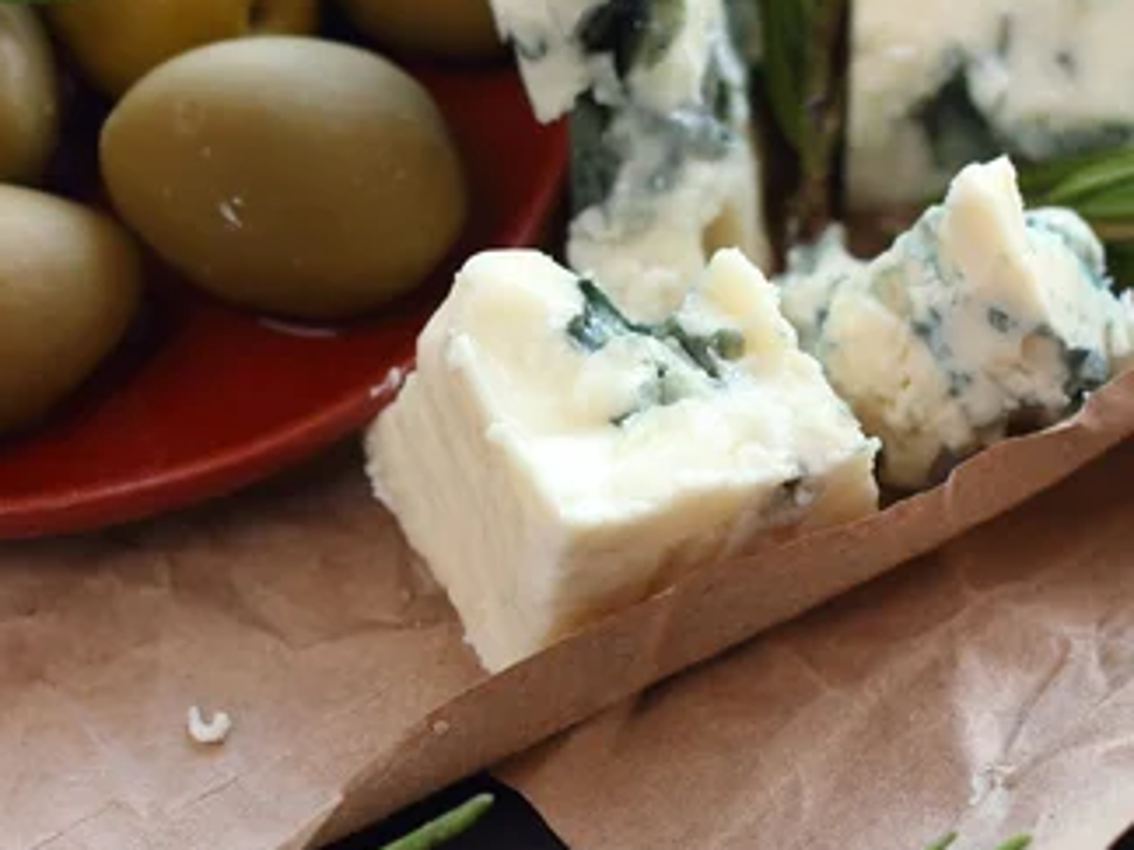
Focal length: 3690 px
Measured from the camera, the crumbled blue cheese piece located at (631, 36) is 10.7in away.
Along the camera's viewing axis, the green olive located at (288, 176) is 10.5in out.
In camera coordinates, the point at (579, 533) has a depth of 9.6in.
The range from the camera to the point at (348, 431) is 10.8in.
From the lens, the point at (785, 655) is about 10.2in away.
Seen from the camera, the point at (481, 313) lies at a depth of 9.9in.
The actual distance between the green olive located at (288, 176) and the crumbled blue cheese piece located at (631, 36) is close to 1.1in.
